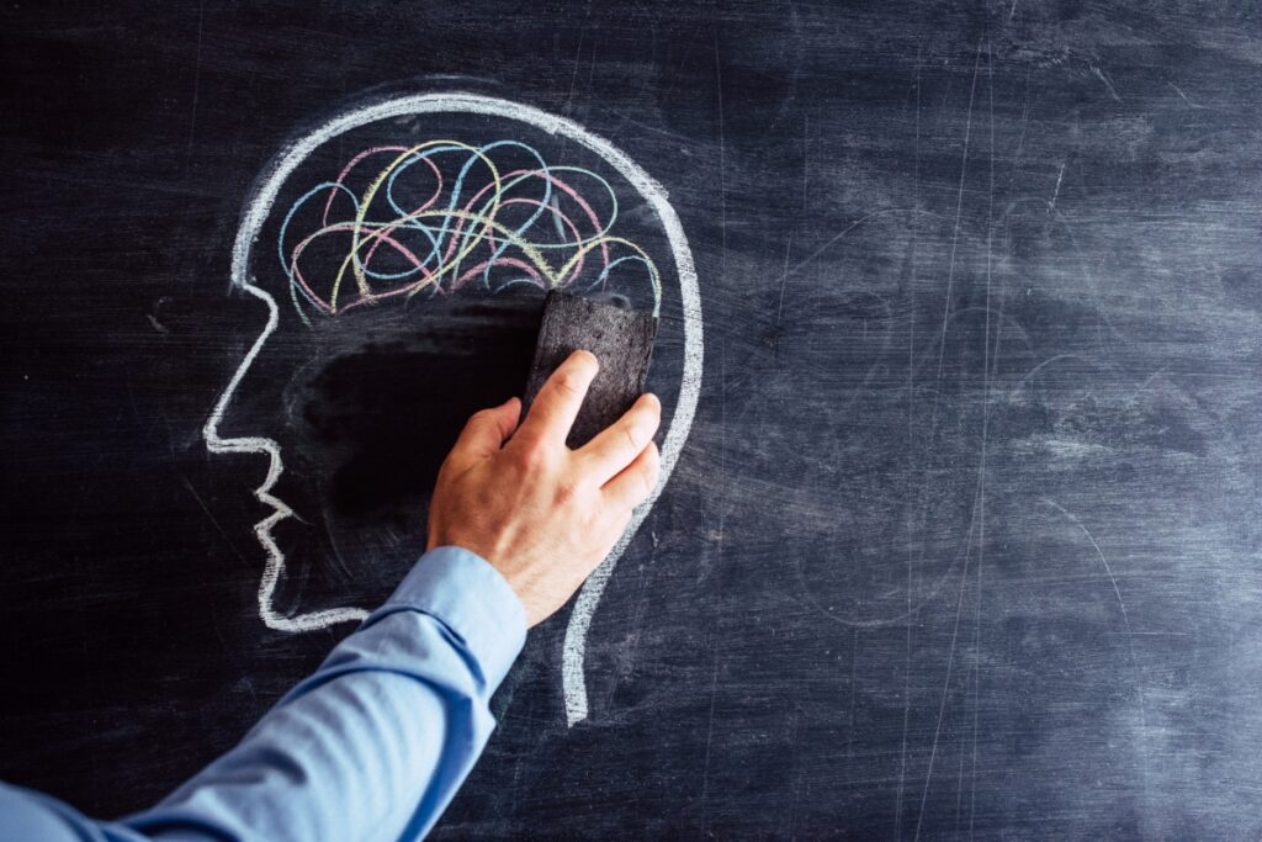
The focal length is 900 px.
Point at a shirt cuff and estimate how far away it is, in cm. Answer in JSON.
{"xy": [466, 605], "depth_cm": 49.9}
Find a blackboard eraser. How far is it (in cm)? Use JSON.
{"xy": [608, 347], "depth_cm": 62.4}
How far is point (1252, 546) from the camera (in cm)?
68.8
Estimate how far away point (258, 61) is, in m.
0.650
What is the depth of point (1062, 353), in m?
0.678
